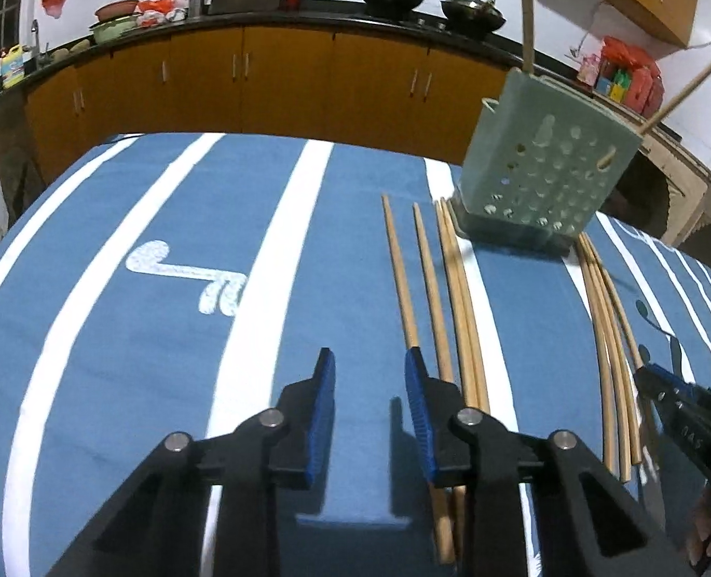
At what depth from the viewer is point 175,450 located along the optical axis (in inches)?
2.53

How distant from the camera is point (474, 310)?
201mm

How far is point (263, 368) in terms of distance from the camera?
0.155m

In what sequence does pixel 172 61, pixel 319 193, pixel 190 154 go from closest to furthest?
pixel 319 193, pixel 190 154, pixel 172 61

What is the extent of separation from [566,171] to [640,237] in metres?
0.326

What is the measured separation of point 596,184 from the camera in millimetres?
198

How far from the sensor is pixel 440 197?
0.288m

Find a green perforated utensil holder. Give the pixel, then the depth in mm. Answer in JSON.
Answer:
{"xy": [538, 176], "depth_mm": 200}

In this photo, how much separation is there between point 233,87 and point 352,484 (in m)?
1.484

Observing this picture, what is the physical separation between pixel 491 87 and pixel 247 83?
1041mm

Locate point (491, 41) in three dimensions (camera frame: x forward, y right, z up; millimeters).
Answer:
(1255, 739, 1381)

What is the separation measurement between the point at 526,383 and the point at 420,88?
50.99 inches

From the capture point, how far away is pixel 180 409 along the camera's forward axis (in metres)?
0.132

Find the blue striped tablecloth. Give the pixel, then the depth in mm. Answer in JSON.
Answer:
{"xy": [113, 253], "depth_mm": 186}

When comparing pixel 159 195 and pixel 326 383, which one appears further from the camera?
pixel 159 195

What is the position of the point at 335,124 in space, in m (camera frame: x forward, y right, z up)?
(1.264, -0.094, 0.716)

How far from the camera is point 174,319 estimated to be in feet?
0.537

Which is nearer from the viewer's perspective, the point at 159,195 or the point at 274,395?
the point at 274,395

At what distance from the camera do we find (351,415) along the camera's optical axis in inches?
5.73
